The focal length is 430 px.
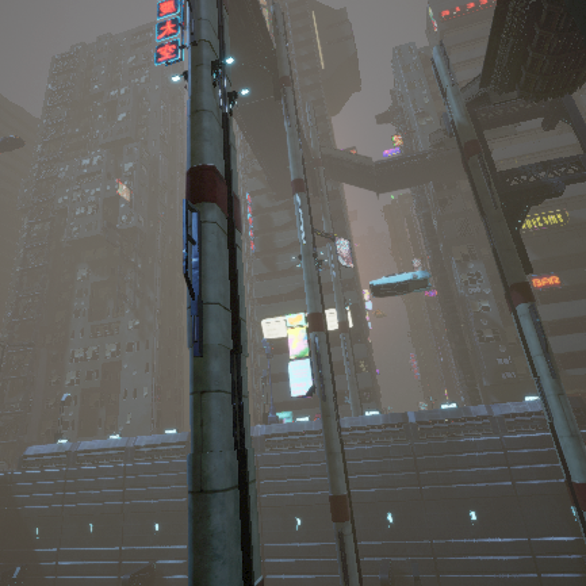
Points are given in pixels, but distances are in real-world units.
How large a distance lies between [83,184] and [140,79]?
78.3ft

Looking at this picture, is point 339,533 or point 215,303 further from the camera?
point 339,533

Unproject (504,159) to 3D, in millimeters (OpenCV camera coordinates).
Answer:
(23148, -15094, 48314)

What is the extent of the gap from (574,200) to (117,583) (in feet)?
178

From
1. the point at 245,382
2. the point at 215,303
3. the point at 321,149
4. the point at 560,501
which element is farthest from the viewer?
the point at 321,149

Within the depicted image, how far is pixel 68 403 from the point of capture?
57680 millimetres

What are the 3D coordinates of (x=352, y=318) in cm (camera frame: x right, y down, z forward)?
(632, 249, 4886)

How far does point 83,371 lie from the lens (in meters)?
58.4

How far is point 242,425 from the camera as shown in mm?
9617

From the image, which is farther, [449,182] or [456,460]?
[449,182]

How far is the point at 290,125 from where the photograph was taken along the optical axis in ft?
94.4

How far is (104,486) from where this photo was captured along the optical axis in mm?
38424

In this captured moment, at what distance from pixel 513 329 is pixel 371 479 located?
75.6ft

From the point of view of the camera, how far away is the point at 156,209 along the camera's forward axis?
63.2 metres

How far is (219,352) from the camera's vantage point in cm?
932

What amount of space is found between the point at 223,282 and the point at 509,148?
4883cm

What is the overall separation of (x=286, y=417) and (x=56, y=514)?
2270 centimetres

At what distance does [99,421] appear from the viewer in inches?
2268

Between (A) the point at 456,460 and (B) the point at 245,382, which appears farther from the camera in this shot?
(A) the point at 456,460

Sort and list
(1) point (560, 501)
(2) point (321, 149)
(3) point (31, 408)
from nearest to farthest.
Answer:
(1) point (560, 501) → (2) point (321, 149) → (3) point (31, 408)

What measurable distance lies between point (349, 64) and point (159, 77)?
3324 centimetres

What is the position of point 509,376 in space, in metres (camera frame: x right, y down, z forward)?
(20.13, 7.50, 43.69)

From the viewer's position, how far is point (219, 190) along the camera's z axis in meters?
10.7
